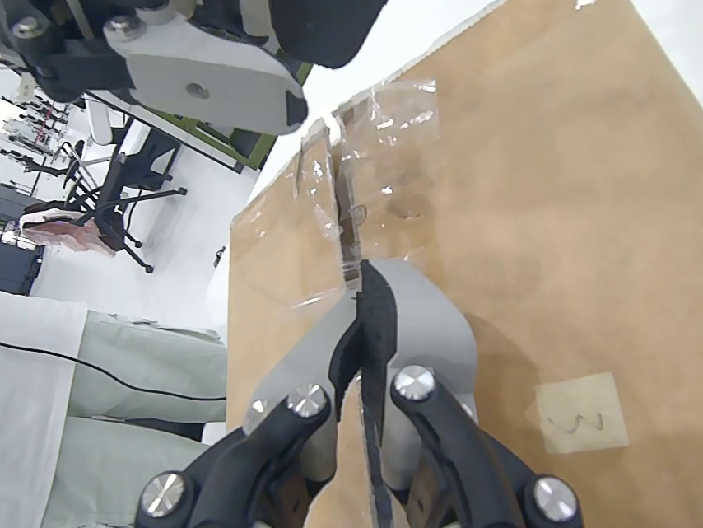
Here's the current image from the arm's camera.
(1) Quick check: width of the small paper label (millimetres)?
Solution: 21 mm
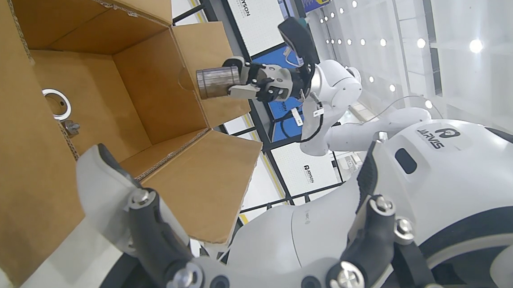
(2) Quick check: width of the dark metal cylinder bearing (millimetres)?
Solution: 49 mm
